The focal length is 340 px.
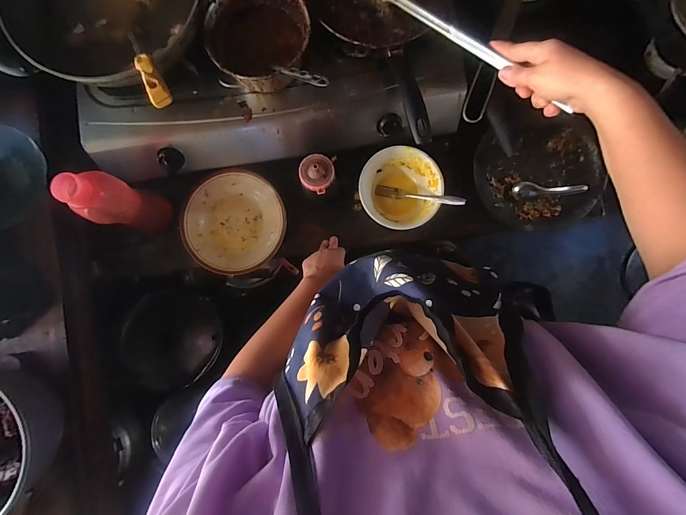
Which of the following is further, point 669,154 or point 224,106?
point 224,106

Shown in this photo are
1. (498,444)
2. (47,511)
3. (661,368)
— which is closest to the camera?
(498,444)

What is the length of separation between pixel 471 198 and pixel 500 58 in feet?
0.919

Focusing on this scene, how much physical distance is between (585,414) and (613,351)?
0.287 ft

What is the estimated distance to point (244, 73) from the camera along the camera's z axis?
0.595m

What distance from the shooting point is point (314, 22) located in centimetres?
56.2

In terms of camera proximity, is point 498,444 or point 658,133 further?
point 658,133

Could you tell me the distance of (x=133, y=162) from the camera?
2.127 ft

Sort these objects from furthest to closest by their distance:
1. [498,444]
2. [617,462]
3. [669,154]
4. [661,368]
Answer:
[669,154], [661,368], [498,444], [617,462]

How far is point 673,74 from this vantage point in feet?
2.195

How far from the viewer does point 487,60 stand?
1.466ft

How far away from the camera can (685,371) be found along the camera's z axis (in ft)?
0.746

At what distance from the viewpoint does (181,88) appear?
578 mm

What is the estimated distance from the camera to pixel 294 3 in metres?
0.530

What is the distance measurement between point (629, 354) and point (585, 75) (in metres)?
0.280

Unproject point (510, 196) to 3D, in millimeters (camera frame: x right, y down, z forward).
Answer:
(328, -120, 667)

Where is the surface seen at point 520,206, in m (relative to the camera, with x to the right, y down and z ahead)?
(0.347, -0.100, 0.665)

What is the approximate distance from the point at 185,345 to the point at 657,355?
1.321 metres

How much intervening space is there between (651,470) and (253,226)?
64.2cm

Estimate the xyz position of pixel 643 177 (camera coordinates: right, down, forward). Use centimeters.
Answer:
(30.5, -8.2, 34.9)

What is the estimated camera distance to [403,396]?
0.253 metres

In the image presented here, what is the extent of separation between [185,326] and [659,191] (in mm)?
1309

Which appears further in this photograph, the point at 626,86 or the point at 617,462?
the point at 626,86
